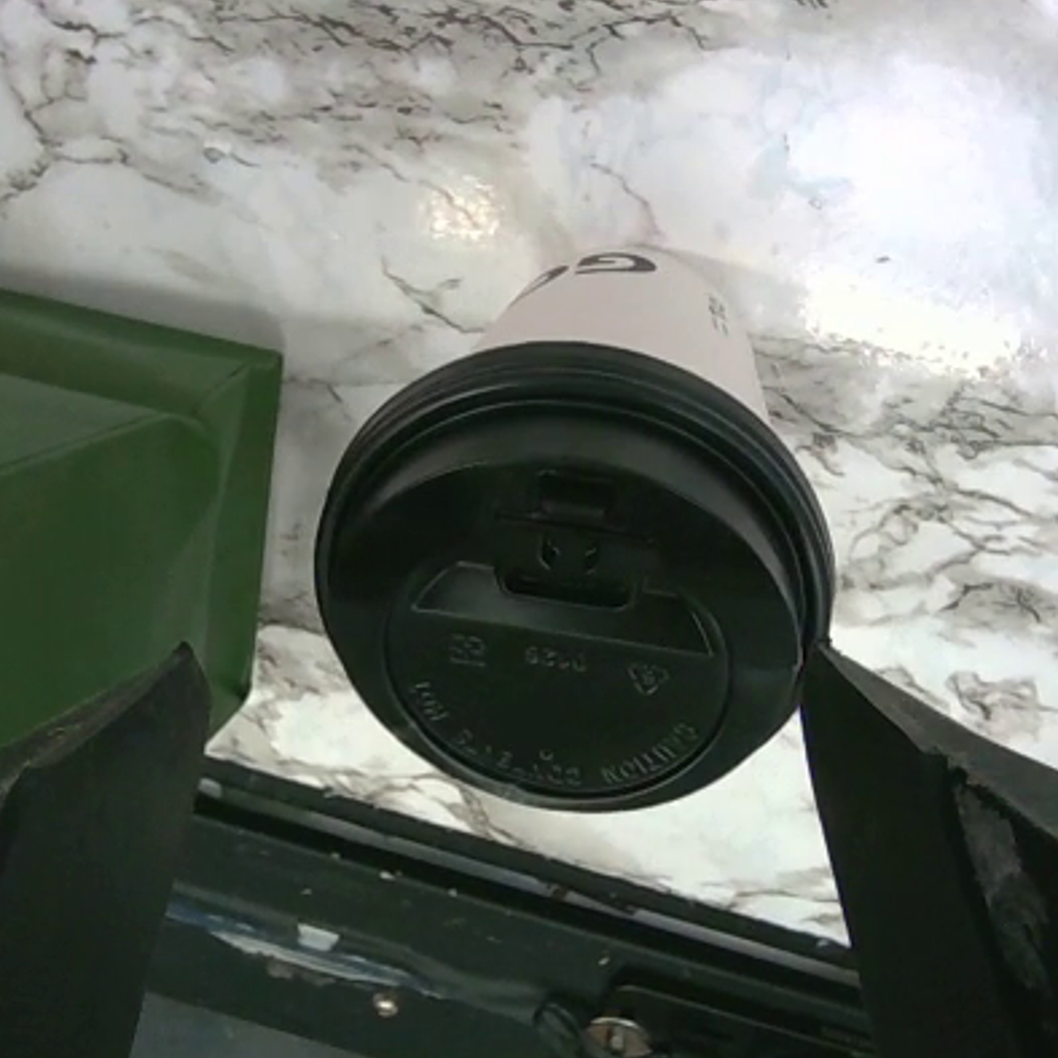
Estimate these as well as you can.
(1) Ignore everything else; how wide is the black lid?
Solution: about 8.3 cm
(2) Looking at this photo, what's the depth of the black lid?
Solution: about 16.1 cm
